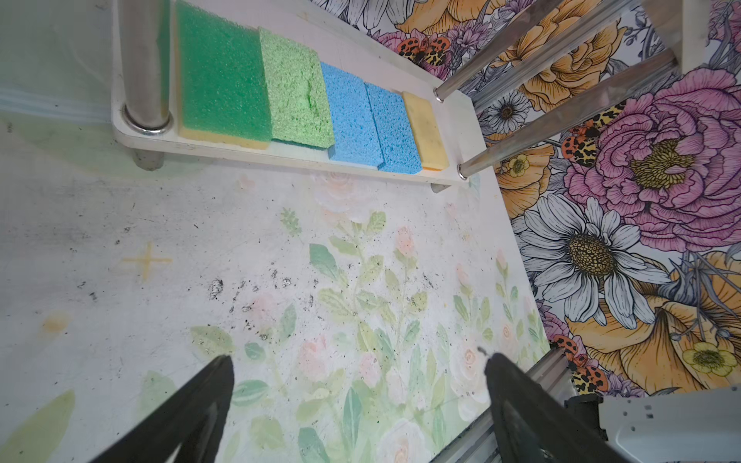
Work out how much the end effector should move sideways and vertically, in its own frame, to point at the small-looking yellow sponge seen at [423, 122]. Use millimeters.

right 103 millimeters and up 36 millimeters

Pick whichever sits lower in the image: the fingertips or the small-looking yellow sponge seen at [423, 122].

the fingertips

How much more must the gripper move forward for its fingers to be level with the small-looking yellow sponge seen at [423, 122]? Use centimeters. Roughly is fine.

37 centimeters

